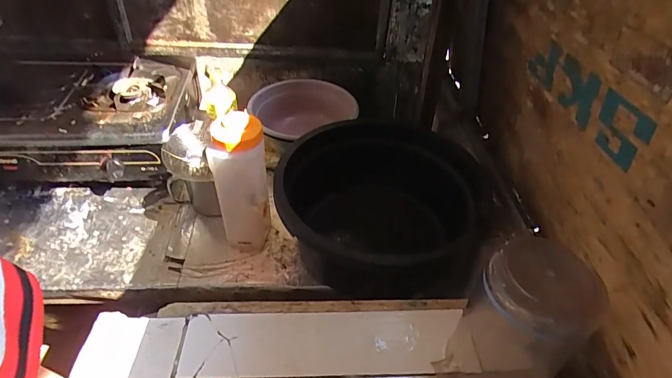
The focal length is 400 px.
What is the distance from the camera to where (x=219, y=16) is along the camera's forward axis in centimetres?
136.3

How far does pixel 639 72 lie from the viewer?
41.9 cm

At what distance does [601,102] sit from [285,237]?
65.9 centimetres

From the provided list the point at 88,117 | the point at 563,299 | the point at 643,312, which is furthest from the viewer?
the point at 88,117

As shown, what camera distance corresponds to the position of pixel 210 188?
930 mm

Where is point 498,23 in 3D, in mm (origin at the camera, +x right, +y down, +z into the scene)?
(316, -322, 771)

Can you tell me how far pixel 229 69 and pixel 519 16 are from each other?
0.969 metres

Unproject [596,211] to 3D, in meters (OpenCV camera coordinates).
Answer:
(0.334, 0.029, 0.508)

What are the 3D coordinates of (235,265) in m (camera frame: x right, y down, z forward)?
(-0.217, 0.165, 0.851)

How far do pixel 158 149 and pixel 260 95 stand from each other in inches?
15.85

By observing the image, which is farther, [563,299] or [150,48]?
[150,48]

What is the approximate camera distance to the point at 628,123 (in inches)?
17.53

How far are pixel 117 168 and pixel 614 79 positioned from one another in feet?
3.225

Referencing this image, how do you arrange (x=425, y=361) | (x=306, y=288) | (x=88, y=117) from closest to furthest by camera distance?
(x=425, y=361)
(x=306, y=288)
(x=88, y=117)

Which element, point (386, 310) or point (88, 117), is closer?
point (386, 310)

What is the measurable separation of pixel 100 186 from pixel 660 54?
113.3 cm

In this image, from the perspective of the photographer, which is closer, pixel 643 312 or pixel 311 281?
pixel 643 312

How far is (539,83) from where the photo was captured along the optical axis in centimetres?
63.3

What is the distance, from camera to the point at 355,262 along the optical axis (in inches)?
26.45

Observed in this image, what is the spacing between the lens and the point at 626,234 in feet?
1.498

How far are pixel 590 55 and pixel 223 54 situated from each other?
3.897 ft

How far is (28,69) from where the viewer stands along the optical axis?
1.140 m

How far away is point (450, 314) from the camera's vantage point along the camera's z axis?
0.582 m
